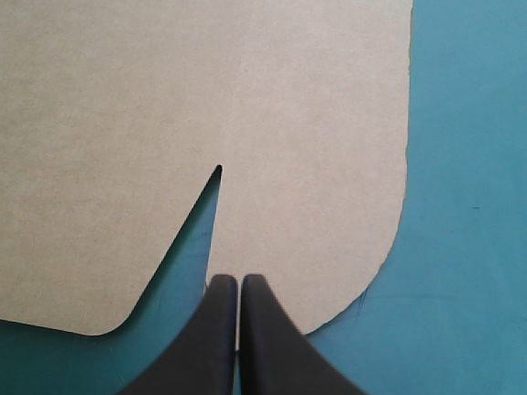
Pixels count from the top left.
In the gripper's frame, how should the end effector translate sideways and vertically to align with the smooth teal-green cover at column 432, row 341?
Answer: 9.0cm right, then 6.7cm down
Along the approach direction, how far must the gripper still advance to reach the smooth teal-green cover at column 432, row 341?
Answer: roughly 6.9cm
